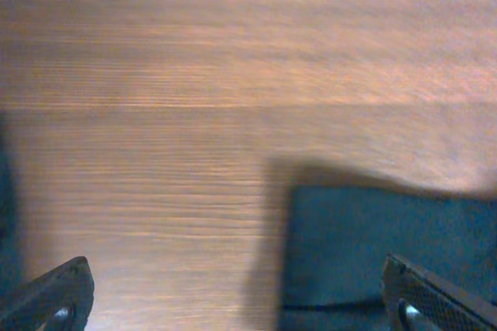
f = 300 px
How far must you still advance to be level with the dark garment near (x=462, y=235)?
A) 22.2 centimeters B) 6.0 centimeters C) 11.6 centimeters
C) 11.6 centimeters
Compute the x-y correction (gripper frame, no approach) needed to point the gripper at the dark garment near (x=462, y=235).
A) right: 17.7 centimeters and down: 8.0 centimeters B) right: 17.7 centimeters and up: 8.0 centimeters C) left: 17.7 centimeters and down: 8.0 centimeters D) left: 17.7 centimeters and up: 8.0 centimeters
A) right: 17.7 centimeters and down: 8.0 centimeters
